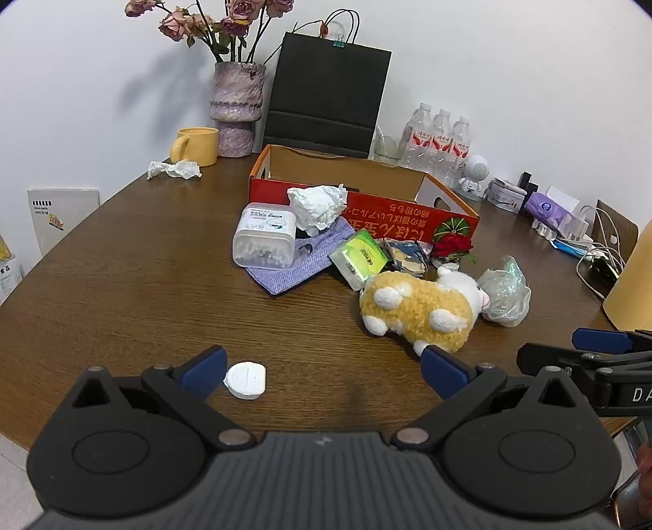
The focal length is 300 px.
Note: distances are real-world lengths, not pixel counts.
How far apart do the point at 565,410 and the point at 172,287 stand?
308 millimetres

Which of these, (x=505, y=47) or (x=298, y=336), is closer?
(x=298, y=336)

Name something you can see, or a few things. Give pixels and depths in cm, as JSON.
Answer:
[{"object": "yellow mug", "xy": [196, 146], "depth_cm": 56.8}, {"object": "black paper bag", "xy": [326, 94], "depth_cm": 61.8}, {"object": "cotton-swab box", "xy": [265, 237], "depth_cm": 30.1}, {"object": "plush sheep", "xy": [424, 308], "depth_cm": 23.8}, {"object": "crinkled plastic bag", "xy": [505, 292], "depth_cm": 29.3}, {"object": "red cardboard box", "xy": [408, 218], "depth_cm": 40.0}]

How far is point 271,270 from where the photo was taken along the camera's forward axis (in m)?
0.312

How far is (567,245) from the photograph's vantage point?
633mm

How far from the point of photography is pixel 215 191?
49.3cm

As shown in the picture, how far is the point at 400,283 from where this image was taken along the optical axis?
254 mm

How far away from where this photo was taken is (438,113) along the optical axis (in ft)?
2.427

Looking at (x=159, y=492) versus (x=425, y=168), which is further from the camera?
(x=425, y=168)

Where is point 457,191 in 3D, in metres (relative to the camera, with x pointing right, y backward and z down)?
(0.400, -0.832, -0.245)

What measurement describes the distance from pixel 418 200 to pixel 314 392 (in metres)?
0.515

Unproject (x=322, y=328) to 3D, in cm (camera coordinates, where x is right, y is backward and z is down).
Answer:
(-0.2, -26.9, 5.0)

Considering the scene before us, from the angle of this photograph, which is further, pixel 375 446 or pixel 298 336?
pixel 298 336

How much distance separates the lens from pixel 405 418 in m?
0.204

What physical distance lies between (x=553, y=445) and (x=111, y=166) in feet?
3.591

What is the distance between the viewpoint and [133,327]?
0.224 meters

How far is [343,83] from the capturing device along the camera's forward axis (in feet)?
1.980

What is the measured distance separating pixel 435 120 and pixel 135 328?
33.16 inches
